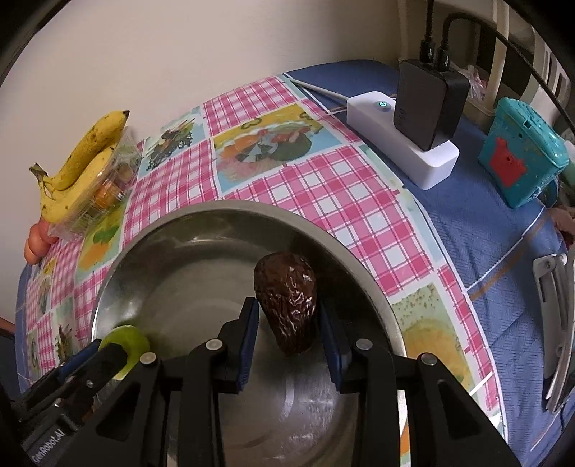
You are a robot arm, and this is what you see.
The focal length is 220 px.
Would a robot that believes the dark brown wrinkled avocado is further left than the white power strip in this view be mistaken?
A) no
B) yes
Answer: A
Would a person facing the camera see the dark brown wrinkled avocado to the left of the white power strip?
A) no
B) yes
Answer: A
